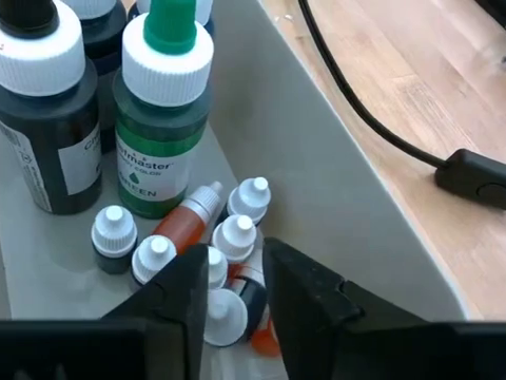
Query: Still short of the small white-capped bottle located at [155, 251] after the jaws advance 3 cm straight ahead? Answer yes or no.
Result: No
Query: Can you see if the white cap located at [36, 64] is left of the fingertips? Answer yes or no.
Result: Yes
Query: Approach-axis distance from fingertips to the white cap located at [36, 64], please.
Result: Approx. 6 mm
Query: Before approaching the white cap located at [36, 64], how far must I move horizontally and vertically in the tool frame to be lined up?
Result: Left: 58 mm, then up: 55 mm
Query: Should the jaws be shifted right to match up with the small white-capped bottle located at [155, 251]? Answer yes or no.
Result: No
